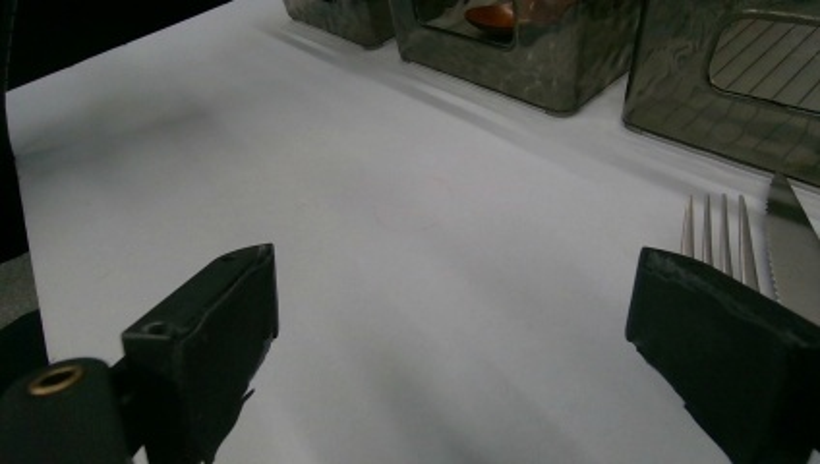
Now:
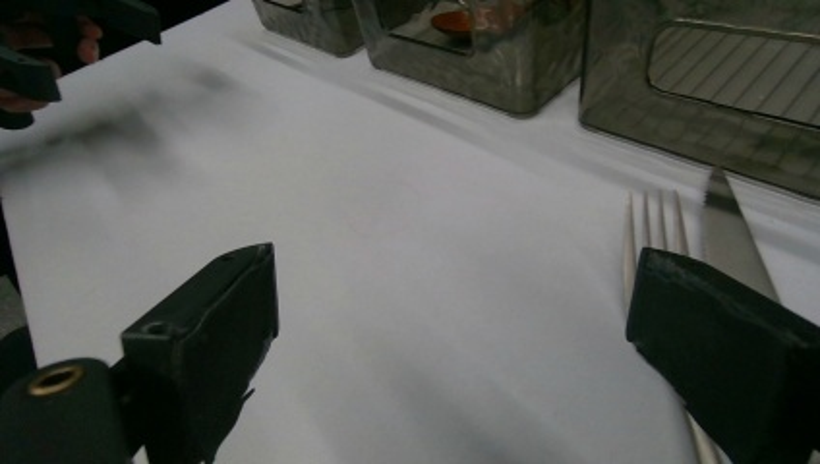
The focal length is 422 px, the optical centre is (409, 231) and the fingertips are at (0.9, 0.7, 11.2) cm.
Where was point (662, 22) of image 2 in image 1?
[731, 13]
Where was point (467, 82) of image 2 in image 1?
[503, 77]
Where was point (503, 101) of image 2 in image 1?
[541, 98]
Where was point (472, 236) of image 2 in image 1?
[507, 237]
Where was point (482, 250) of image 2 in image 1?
[517, 251]
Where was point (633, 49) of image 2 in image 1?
[690, 43]
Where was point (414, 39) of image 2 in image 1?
[451, 31]
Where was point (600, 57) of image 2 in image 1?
[651, 52]
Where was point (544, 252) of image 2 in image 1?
[586, 256]
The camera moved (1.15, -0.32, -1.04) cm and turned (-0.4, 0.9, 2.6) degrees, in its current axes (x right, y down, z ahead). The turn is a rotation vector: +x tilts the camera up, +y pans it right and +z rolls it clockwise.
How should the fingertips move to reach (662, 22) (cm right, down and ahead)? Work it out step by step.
Same point in image 1: (731, 13)
Lens distortion: small
Without the rotation = (731, 13) rotated by (0.4, -0.9, -2.6) degrees = (712, -2)
Parallax in x = 712 - 662 = 50 px
Pixels from centre = 712 - 409 = 303 px
Depth = (focal length * move right - pixels from centre * move ahead) / parallax = (422 * 1.15 - 303 * (-1.04)) / 50 = (485.3 - (-315.12)) / 50 = 800.42 / 50 = 16.0 cm
Right of the camera = (x - centre x) * depth / focal length = (662 - 409) * 16.0 / 422 = 9.6 cm
Down from the camera = (y - centre y) * depth / focal length = (22 - 231) * 16.0 / 422 = -7.9 cm
Offset = (right, down, depth) - fingertips = (9.6, -7.9, 16.0) - (0.9, 0.7, 11.2) = (8.7, -8.6, 4.8) cm
Between the fingers? no
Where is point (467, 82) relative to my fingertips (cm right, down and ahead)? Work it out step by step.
Same point in image 1: (503, 77)
Lens distortion: small
Without the rotation = (503, 77) rotated by (0.4, -0.9, -2.6) degrees = (489, 70)
Parallax in x = 489 - 467 = 22 px
Pixels from centre = 489 - 409 = 80 px
Depth = (focal length * move right - pixels from centre * move ahead) / parallax = (422 * 1.15 - 80 * (-1.04)) / 22 = (485.3 - (-83.2)) / 22 = 568.5 / 22 = 25.8 cm
Right of the camera = (x - centre x) * depth / focal length = (467 - 409) * 25.8 / 422 = 3.5 cm
Down from the camera = (y - centre y) * depth / focal length = (82 - 231) * 25.8 / 422 = -9.1 cm
Offset = (right, down, depth) - fingertips = (3.5, -9.1, 25.8) - (0.9, 0.7, 11.2) = (2.6, -9.8, 14.6) cm
Between the fingers? no
